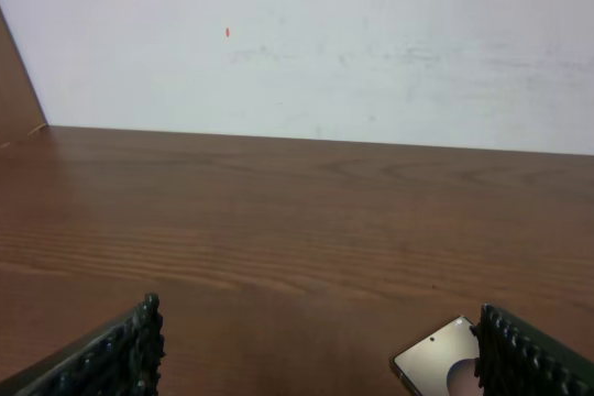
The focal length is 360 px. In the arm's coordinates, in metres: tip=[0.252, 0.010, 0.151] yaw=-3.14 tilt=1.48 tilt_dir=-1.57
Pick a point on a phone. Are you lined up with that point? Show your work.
Phone: at (432, 367)
Going straight down, the gripper lands: below the image
Offset right in the image ~ 0.081 m
Offset up in the image ~ 0.092 m
Image right, in the arm's axes = (cos(yaw), sin(yaw)) = (cos(-3.14), sin(-3.14)) = (-1.000, -0.002)
Image up, in the arm's axes = (-sin(yaw), cos(yaw)) = (0.002, -1.000)
Move = offset right * image right + offset up * image up = 0.081 * (-1.000, -0.002) + 0.092 * (0.002, -1.000) = (-0.081, -0.092) m
Goal = tip + move = (0.252, 0.010) + (-0.081, -0.092) = (0.171, -0.082) m
Distance to move = sqrt((-0.081)**2 + (-0.092)**2) = 0.123 m
Lined up (within 0.02 m)? 0.123 >= 0.02, so no
